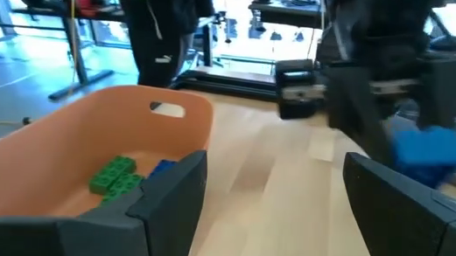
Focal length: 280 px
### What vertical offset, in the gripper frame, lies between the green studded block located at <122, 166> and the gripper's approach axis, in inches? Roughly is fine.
Down: 6 inches.

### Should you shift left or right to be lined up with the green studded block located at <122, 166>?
Left.

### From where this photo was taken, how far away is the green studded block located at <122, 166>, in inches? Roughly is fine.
16 inches.

